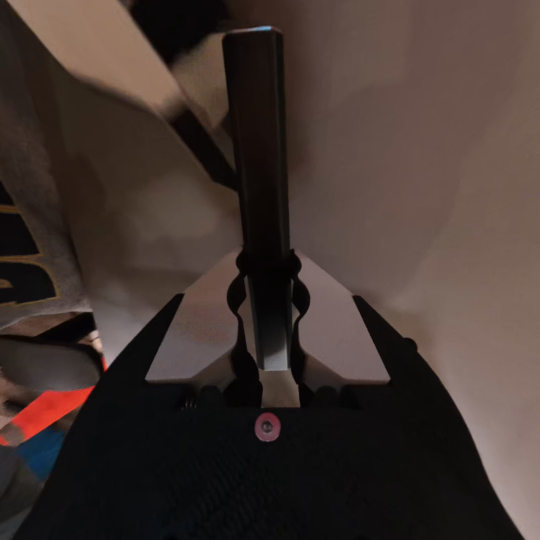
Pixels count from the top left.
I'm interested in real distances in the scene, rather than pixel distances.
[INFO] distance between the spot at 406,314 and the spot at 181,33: 22 cm
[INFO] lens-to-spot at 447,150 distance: 14 cm
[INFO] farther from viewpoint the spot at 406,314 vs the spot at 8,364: the spot at 8,364
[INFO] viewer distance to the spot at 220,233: 19 cm
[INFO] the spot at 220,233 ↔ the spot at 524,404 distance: 27 cm
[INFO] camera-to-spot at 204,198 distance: 18 cm
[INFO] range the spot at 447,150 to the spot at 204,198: 17 cm
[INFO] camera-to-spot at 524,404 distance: 17 cm
